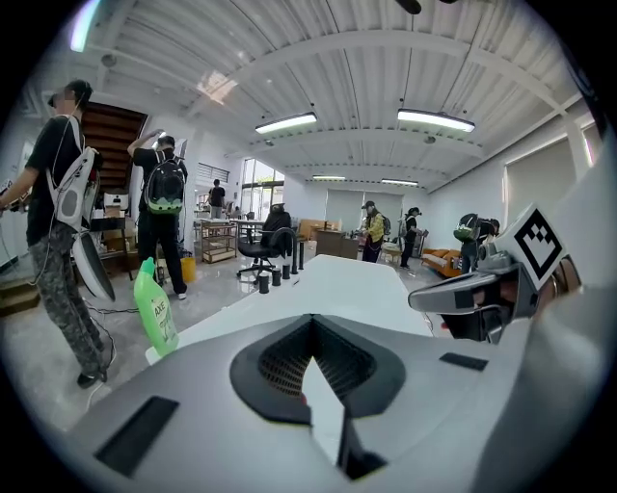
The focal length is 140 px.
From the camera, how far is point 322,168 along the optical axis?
14.808ft

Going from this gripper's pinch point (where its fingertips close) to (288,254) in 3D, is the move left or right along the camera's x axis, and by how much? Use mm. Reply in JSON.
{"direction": "left", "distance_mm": 314}

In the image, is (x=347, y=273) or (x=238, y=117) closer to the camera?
(x=347, y=273)

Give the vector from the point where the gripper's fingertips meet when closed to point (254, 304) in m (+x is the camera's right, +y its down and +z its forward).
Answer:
(-0.228, 0.187, 0.424)

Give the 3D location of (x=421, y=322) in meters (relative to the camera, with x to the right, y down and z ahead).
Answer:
(0.464, 0.321, 0.469)

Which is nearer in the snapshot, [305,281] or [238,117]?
[305,281]

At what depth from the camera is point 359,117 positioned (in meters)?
2.005

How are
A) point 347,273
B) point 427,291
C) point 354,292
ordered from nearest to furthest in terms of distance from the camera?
point 427,291 < point 354,292 < point 347,273

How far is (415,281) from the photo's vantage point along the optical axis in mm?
2413

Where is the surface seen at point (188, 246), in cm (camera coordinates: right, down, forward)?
(-226.5, 4.5, 226.4)

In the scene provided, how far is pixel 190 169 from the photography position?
81.53 inches

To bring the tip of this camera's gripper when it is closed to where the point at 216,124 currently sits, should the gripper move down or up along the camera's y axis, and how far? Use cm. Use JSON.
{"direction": "up", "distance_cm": 257.5}

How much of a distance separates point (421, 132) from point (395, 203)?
2.659 meters

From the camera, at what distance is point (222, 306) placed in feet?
4.182

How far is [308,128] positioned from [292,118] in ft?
2.749

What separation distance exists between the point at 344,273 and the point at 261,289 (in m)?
0.624

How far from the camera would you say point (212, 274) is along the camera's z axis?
6.235ft

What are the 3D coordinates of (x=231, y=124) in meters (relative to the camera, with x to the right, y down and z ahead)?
(-1.624, -2.522, 2.310)

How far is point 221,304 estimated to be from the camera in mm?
1303

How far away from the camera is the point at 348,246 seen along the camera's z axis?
8.386 feet

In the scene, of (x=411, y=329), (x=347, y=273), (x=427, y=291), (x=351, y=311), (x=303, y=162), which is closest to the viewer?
(x=427, y=291)

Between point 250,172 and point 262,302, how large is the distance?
527.5cm

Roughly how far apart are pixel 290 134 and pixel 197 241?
10.002 ft

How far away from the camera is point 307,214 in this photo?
5084 millimetres

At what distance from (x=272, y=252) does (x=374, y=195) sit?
4095 millimetres

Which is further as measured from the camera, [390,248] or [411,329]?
[390,248]

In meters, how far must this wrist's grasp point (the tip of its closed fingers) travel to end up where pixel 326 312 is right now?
0.511
